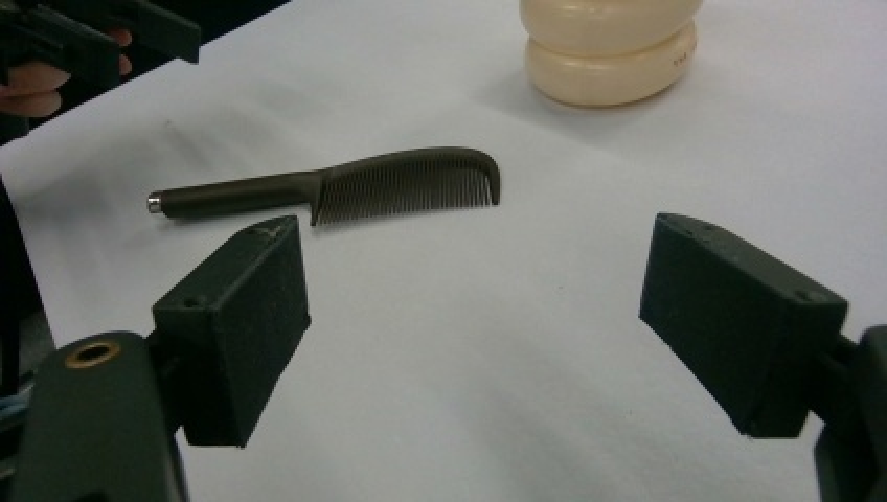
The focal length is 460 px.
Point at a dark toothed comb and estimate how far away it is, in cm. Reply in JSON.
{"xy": [429, 178], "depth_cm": 26.1}
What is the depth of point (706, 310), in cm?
8.7
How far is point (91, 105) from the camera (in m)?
0.47
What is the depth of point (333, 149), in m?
0.31
